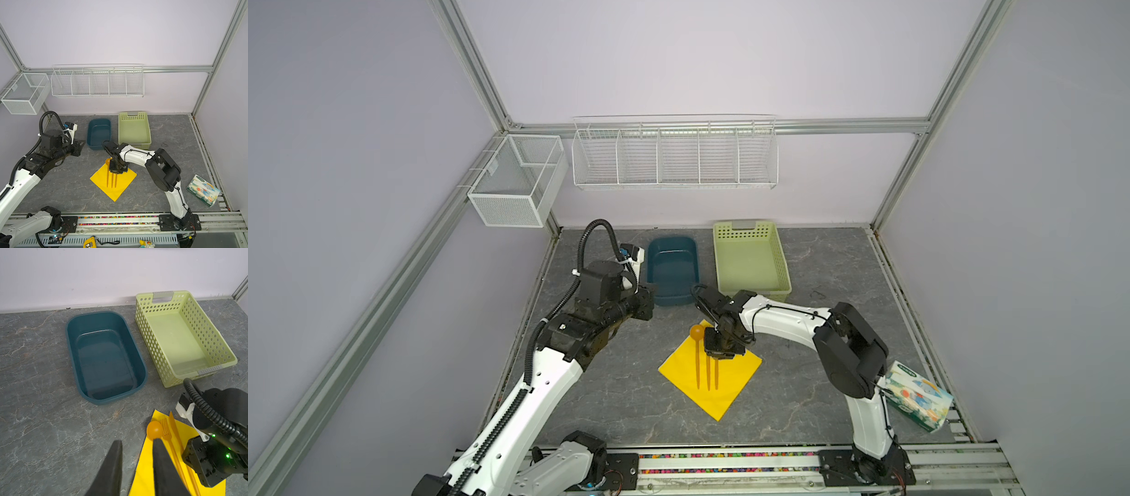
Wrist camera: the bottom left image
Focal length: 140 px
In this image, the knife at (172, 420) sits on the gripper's right.
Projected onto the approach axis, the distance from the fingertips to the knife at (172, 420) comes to 8 in.
